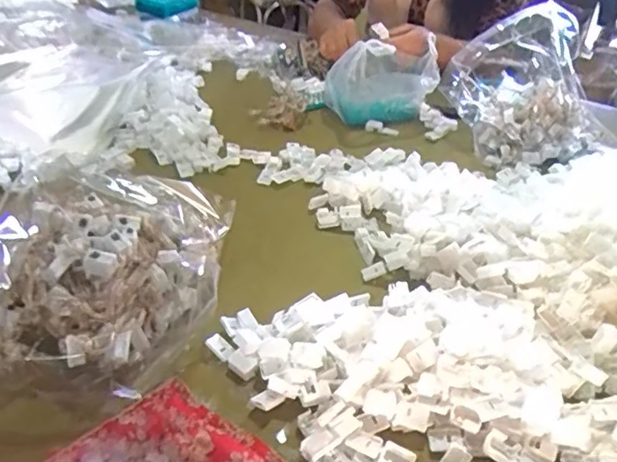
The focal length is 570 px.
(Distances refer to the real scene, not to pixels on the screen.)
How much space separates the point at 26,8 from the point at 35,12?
0.024 m

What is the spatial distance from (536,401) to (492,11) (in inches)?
39.40

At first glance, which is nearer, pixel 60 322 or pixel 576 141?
pixel 60 322

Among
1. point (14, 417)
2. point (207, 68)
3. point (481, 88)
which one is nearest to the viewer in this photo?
point (14, 417)

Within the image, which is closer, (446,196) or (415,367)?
(415,367)

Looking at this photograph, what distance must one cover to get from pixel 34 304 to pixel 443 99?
2.503 feet

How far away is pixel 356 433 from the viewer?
0.461 m

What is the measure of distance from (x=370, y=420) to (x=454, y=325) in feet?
0.397

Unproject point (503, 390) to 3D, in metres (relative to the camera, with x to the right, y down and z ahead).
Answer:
(0.165, 0.135, 0.483)

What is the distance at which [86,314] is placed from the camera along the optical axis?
492 mm

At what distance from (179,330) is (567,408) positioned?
0.342 metres

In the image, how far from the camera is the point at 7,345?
0.474 meters

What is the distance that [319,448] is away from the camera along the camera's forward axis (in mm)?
443

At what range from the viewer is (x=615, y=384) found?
1.658 feet

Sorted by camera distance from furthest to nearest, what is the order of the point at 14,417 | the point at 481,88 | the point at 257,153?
the point at 481,88 > the point at 257,153 > the point at 14,417

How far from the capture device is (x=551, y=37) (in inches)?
34.54

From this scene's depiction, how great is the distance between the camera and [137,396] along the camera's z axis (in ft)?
1.559

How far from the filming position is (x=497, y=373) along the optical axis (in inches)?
19.31

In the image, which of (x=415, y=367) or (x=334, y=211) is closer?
(x=415, y=367)

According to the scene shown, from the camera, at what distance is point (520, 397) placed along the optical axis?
479 millimetres

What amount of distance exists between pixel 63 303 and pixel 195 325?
0.377ft

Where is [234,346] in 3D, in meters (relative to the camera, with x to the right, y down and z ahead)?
(-0.070, 0.109, 0.533)

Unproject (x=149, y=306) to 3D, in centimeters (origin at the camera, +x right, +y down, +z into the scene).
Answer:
(-15.2, 7.2, 54.5)
